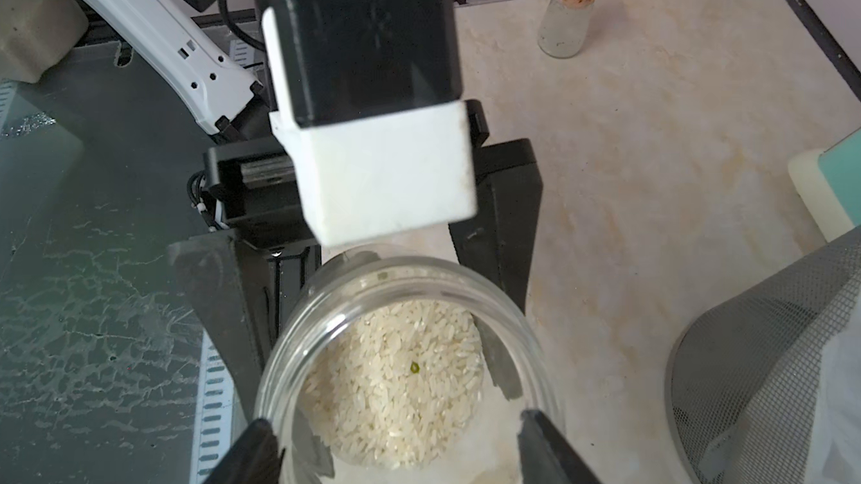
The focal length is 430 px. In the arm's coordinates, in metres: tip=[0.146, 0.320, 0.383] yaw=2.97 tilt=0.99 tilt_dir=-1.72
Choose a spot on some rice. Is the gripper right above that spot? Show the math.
Rice: at (419, 376)
Where the gripper would land: (413, 461)
Offset right in the image ≈ 0.004 m
Offset up in the image ≈ 0.021 m
Image right, in the arm's axes = (cos(yaw), sin(yaw)) = (cos(2.97), sin(2.97)) = (-0.985, 0.171)
Image up, in the arm's axes = (-sin(yaw), cos(yaw)) = (-0.171, -0.985)
Move = offset right * image right + offset up * image up = 0.004 * (-0.985, 0.171) + 0.021 * (-0.171, -0.985) = (-0.008, -0.020) m
New position = tip + move = (0.146, 0.320) + (-0.008, -0.020) = (0.138, 0.300) m
Distance to move = sqrt((-0.008)^2 + (-0.020)^2) = 0.022 m
Lined up (within 0.02 m)? 0.022 >= 0.02, so no
